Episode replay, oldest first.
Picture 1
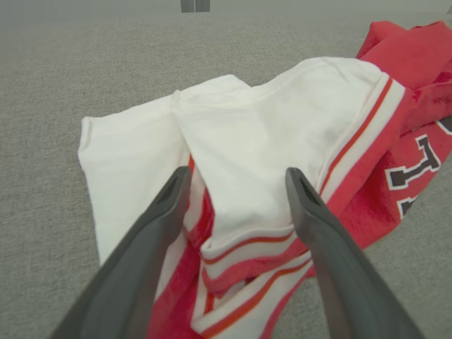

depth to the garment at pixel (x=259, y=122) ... 133 mm.
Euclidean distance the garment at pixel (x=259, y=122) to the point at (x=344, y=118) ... 47 mm.
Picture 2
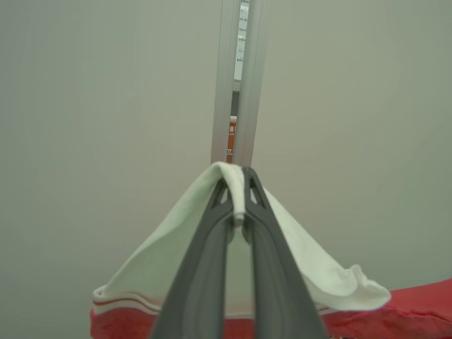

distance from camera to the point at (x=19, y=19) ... 297 mm.
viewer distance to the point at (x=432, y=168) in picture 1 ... 149 mm.
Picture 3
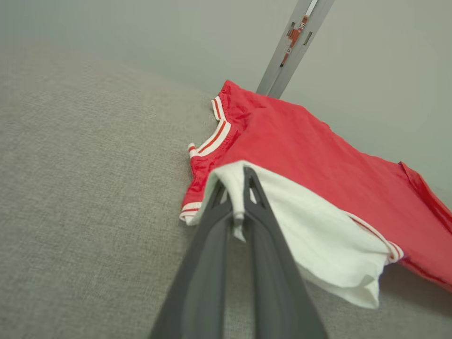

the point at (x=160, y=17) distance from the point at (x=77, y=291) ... 642 mm.
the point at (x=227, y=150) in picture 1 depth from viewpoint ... 117 mm.
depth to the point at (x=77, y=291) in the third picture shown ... 129 mm.
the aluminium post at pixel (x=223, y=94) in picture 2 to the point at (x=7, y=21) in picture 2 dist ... 319 mm.
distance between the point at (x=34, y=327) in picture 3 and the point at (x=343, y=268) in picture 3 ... 161 mm.
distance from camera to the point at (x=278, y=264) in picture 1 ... 104 mm.
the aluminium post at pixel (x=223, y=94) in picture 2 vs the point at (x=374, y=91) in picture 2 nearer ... The aluminium post at pixel (x=223, y=94) in picture 2.
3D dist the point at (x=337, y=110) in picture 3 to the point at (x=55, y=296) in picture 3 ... 783 mm.
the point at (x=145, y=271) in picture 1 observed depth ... 65 mm.
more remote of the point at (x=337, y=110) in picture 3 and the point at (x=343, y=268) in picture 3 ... The point at (x=337, y=110) in picture 3.
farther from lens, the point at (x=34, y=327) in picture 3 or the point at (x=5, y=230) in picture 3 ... The point at (x=5, y=230) in picture 3.
